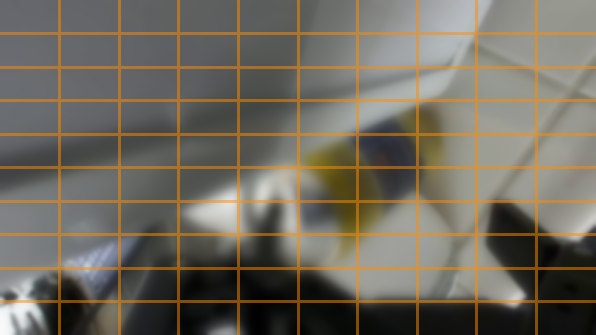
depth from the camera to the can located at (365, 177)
roughly 16.8 centimetres

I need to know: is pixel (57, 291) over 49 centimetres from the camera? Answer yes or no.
yes

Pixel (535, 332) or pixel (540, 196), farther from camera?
pixel (540, 196)

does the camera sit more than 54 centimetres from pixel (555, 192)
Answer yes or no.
no

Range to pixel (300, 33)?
roughly 8.5 centimetres

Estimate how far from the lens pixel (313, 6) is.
roughly 8.4 centimetres

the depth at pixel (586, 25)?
roughly 19.9 centimetres

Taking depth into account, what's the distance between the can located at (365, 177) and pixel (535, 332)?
roughly 10.2 centimetres

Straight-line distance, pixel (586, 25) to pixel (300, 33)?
roughly 19.7 centimetres

